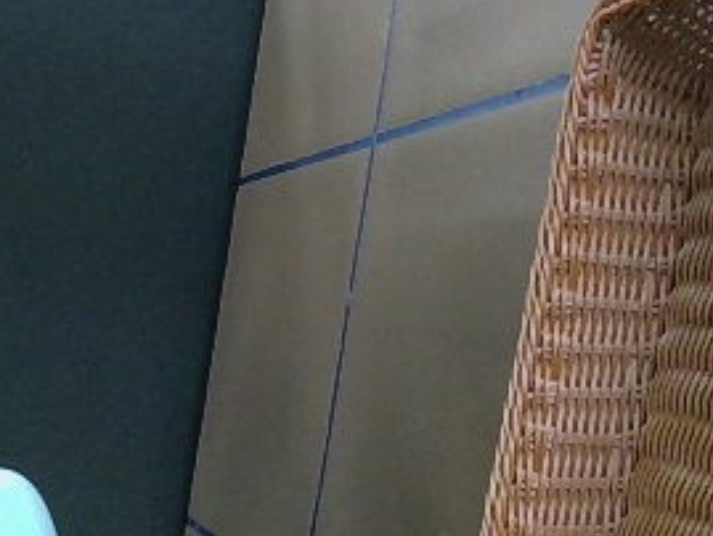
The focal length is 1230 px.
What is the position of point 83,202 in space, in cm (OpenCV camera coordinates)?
(-30.8, -7.5, 137.1)

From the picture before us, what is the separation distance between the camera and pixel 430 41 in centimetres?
98.8

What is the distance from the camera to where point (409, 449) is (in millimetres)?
892

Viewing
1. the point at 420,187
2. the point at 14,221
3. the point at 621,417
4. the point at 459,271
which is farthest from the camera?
the point at 14,221

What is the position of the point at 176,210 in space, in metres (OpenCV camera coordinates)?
(-0.208, -0.067, 1.411)

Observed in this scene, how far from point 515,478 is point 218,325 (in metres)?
0.817

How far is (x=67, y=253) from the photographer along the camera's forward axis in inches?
53.63

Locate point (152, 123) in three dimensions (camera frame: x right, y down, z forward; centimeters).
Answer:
(-23.3, -16.6, 140.2)

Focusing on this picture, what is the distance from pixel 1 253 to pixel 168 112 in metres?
0.251

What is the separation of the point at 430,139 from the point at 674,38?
0.350m

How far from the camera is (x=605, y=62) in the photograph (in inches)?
25.11

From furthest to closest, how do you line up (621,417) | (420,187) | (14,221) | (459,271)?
(14,221) > (420,187) > (459,271) > (621,417)

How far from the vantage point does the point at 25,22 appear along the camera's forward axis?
134.9cm

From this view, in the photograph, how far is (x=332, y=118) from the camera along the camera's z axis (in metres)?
1.174

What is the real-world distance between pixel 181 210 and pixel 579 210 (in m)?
0.837

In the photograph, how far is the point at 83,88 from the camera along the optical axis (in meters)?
1.373

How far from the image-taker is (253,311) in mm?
1300

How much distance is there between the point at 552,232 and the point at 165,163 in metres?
0.839

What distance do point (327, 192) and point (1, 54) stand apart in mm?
445

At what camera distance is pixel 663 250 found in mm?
638

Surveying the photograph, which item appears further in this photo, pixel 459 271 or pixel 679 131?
pixel 459 271

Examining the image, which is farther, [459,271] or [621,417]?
[459,271]
